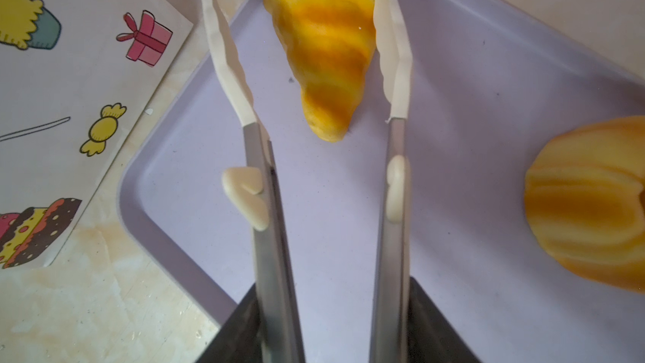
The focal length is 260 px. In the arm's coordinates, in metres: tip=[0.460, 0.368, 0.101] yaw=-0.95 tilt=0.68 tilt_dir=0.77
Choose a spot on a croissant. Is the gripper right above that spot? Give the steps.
Croissant: at (609, 180)
Where the gripper would land: (346, 260)
Error right in the image ~ 0.129 m
Error up in the image ~ 0.044 m
Image right, in the arm's axes = (cos(yaw), sin(yaw)) = (cos(-0.95), sin(-0.95)) = (0.582, -0.813)
Image up, in the arm's axes = (-sin(yaw), cos(yaw)) = (0.813, 0.582)
Move = error right * image right + error up * image up = 0.129 * (0.582, -0.813) + 0.044 * (0.813, 0.582) = (0.111, -0.079) m
New position = tip + move = (0.460, 0.368) + (0.111, -0.079) = (0.571, 0.289) m
Length of the move = sqrt(0.111**2 + (-0.079)**2) = 0.136 m
Lined up (within 0.02 m)? 0.136 >= 0.02, so no
